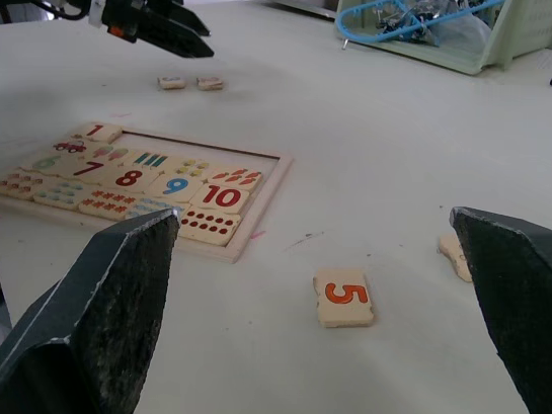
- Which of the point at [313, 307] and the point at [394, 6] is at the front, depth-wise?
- the point at [313, 307]
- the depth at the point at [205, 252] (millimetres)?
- approximately 234 mm
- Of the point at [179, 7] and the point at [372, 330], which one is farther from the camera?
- the point at [179, 7]
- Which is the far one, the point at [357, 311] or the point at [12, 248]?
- the point at [12, 248]
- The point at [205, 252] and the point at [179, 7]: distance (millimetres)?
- approximately 300 mm
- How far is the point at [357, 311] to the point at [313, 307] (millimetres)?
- approximately 23 mm
